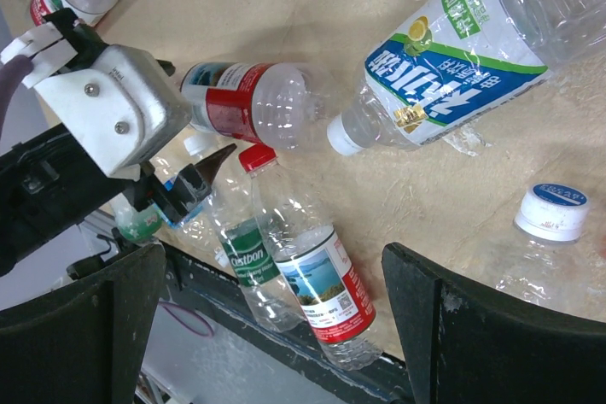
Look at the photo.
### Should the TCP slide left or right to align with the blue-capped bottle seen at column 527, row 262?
Right, that's it.

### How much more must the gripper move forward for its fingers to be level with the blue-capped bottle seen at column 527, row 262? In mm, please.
It's 31mm.

